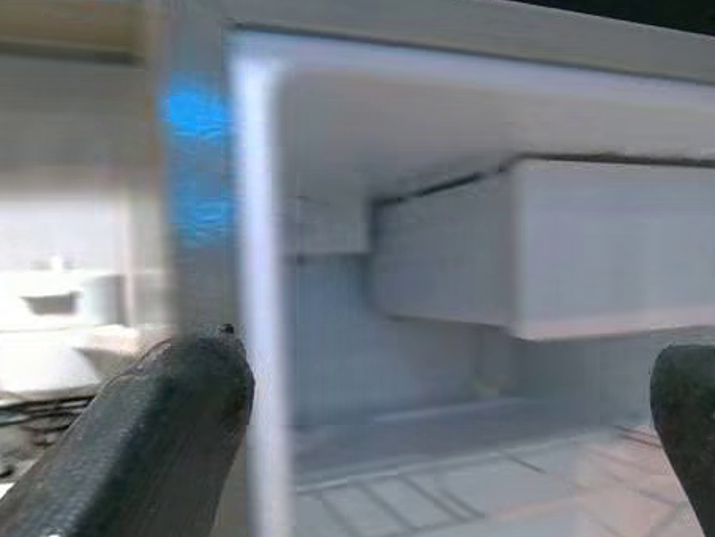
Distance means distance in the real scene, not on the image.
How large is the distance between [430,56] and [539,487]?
12.34 inches

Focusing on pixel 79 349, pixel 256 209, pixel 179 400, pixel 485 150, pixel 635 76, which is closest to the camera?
pixel 179 400

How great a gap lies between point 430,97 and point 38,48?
90.8cm

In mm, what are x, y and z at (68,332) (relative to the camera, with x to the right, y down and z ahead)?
(-375, 85, 857)

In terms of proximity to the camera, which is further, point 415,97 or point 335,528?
point 335,528

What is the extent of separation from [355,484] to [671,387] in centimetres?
37.1

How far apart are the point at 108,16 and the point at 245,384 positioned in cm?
92.2

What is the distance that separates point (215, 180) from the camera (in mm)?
210

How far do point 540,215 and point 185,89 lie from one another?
230 millimetres

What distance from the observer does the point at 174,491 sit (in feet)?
0.230

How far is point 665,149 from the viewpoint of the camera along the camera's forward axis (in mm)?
366

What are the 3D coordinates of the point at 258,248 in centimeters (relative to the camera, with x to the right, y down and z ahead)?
(-3.3, -0.6, 21.6)

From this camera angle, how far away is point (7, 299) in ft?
2.791

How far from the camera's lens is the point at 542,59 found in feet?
0.825

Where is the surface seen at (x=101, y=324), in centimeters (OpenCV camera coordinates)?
(-33.9, 7.6, 87.4)

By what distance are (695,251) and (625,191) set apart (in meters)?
0.075

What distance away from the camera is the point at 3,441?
0.778 metres

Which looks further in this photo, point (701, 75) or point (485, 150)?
point (485, 150)

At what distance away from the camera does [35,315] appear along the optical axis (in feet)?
2.793

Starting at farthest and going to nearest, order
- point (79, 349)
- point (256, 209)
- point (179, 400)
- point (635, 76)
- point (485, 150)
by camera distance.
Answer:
point (79, 349) → point (485, 150) → point (635, 76) → point (256, 209) → point (179, 400)

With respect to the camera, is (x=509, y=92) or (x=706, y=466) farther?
(x=509, y=92)

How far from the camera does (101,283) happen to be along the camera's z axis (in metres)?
0.884

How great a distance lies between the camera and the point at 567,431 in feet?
1.695
